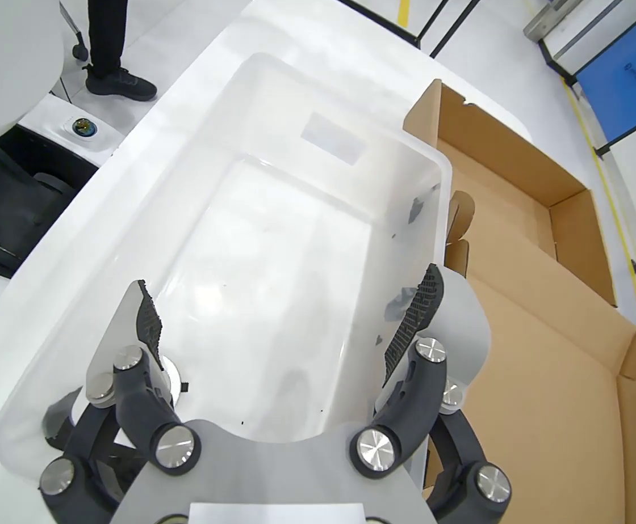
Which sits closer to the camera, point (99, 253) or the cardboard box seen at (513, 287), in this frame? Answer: point (99, 253)
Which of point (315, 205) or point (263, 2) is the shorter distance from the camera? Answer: point (315, 205)
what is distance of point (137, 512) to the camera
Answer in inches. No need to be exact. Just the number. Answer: 2
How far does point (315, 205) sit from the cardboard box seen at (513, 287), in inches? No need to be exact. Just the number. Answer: 9
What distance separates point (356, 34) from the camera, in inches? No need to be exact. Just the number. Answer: 19
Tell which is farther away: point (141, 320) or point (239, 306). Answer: point (239, 306)
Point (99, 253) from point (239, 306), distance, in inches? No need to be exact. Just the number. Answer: 5
